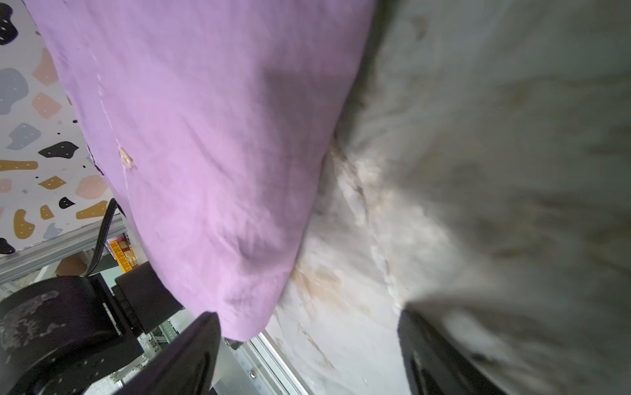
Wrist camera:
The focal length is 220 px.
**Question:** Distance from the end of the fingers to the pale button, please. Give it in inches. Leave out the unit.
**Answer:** 6.2

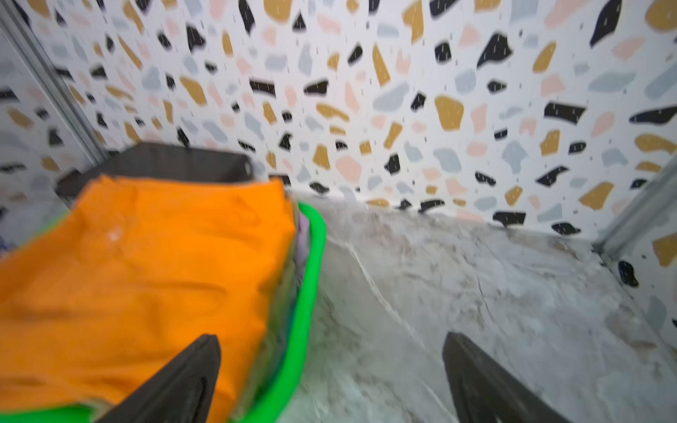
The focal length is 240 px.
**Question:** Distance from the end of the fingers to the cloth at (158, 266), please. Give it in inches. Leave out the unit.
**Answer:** 9.2

